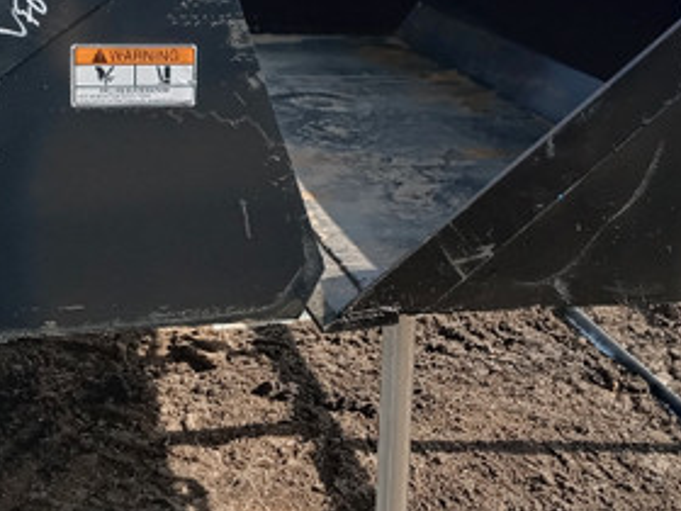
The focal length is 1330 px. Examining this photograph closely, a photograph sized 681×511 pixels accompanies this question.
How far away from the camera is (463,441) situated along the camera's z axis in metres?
3.83

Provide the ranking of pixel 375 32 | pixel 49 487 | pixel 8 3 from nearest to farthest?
pixel 8 3, pixel 49 487, pixel 375 32

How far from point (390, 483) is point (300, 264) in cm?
62

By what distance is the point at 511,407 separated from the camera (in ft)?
13.3

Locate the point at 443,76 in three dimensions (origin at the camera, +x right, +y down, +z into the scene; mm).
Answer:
(301, -521, 3889)

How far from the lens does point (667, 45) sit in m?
2.17

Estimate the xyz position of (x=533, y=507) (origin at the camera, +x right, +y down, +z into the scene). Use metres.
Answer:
(0.50, 0.65, 3.52)

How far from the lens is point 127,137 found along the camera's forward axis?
2.08m

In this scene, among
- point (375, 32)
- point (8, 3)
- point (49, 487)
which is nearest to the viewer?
point (8, 3)

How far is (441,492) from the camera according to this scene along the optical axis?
3.56 meters

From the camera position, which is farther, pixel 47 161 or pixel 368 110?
pixel 368 110

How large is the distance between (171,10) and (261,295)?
0.49 metres

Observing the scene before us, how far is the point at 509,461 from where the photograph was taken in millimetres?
3750

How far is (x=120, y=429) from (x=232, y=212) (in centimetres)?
178

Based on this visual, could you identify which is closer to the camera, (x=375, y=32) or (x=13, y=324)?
(x=13, y=324)

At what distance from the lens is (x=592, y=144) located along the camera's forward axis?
86.5 inches

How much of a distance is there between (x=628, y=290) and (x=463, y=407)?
1780 millimetres

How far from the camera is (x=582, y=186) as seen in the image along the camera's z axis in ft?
7.27

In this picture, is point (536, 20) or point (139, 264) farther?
point (536, 20)

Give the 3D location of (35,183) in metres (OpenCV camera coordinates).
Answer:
(-0.48, -0.11, 2.06)

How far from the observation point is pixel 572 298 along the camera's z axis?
2290mm

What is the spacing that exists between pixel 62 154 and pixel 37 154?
38 mm

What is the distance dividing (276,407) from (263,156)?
1940 mm
